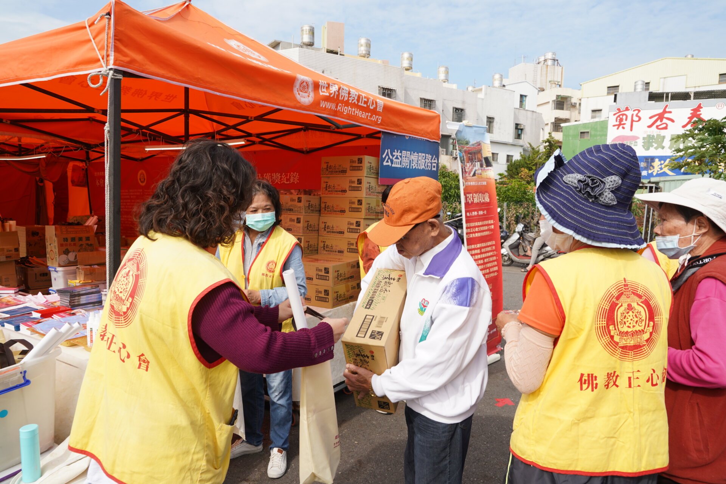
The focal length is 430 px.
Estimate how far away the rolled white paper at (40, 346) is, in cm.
181.6
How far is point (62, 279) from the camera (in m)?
3.834
